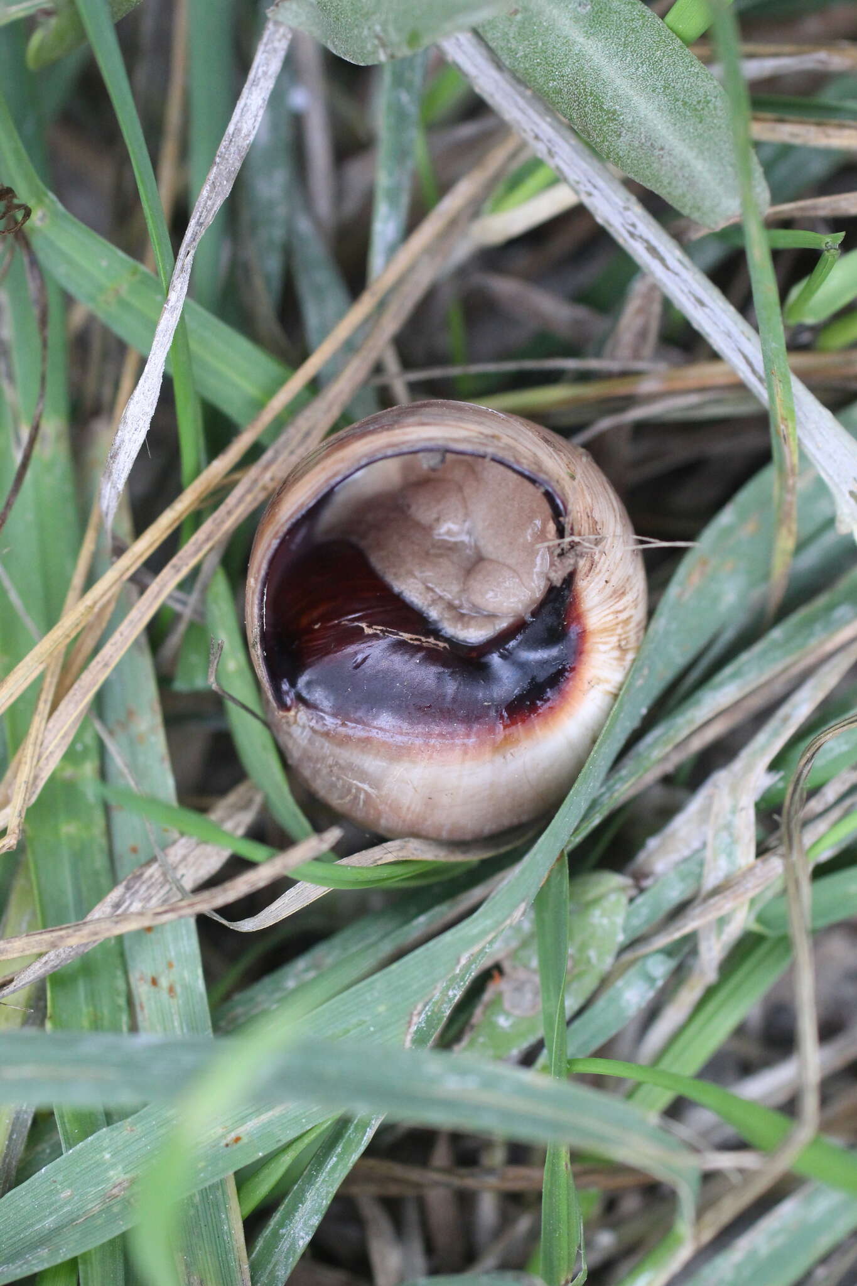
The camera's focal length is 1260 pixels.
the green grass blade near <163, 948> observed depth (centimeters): 10
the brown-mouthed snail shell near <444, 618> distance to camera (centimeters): 10
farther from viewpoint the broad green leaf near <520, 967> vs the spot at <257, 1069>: broad green leaf near <520, 967>
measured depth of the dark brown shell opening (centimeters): 10
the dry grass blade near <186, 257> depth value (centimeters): 10
